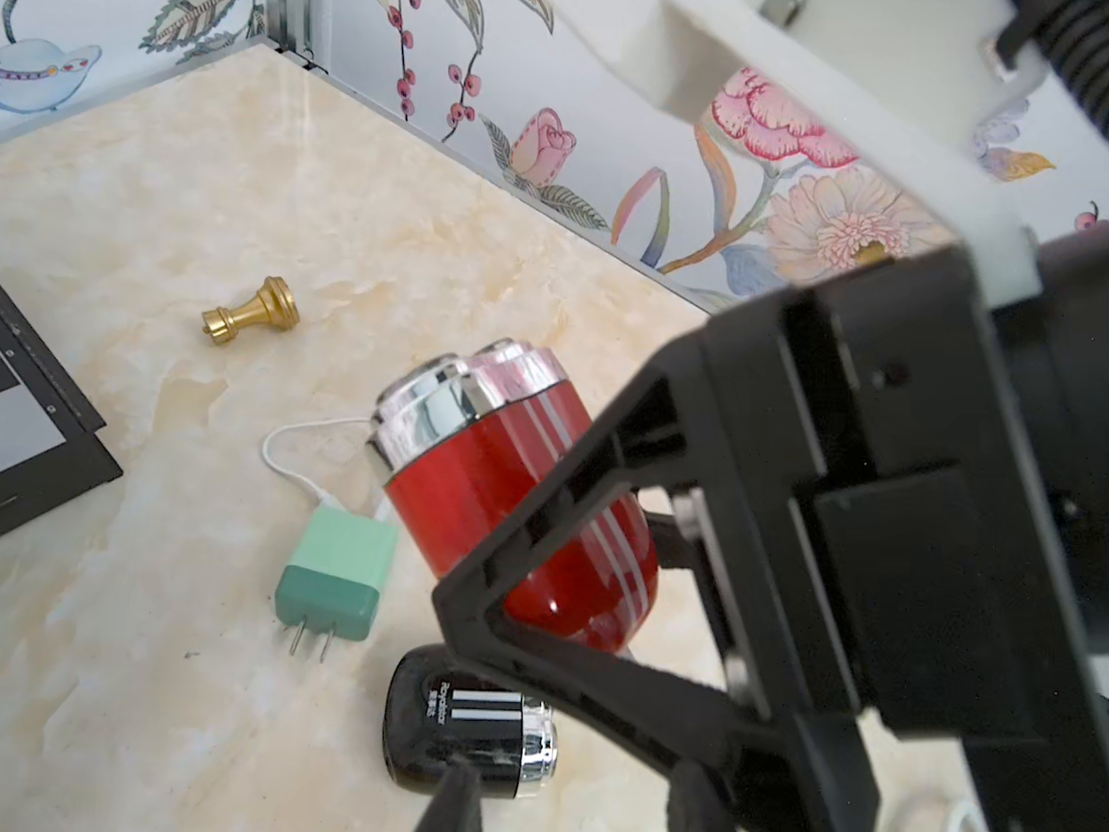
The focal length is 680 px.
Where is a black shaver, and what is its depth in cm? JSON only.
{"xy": [470, 733], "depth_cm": 26.9}
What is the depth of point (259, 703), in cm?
28.3
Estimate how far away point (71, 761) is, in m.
0.253
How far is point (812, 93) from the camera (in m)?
0.086
